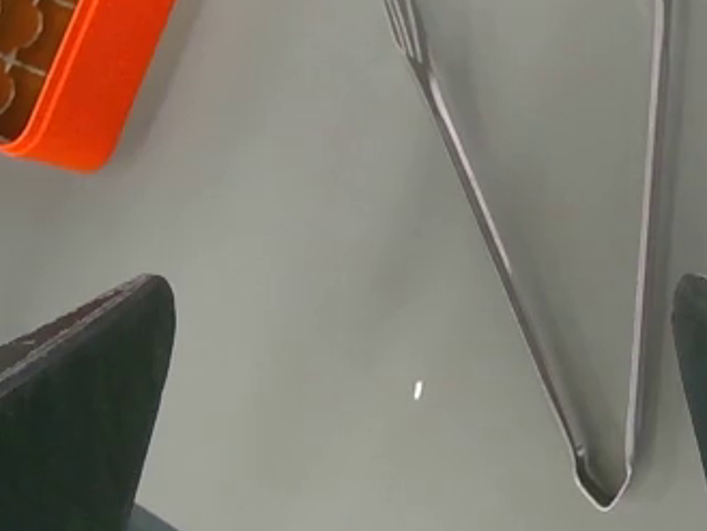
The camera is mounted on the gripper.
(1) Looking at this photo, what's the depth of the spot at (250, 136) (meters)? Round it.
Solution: Approx. 0.47 m
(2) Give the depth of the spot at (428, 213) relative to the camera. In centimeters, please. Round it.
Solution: Approx. 41 cm
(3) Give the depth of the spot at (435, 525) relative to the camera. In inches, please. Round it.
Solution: Approx. 15 in
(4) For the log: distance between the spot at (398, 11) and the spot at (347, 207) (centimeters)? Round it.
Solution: Approx. 11 cm
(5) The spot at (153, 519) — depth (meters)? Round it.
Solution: Approx. 0.48 m
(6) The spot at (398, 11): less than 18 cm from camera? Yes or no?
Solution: No
